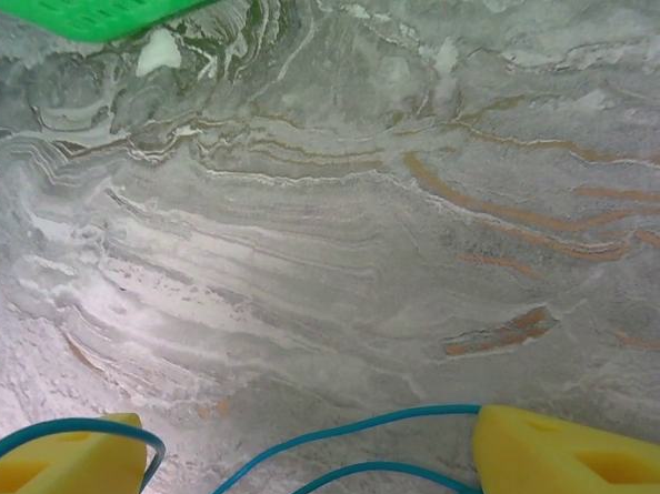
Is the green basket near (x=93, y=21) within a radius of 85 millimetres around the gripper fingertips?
No.
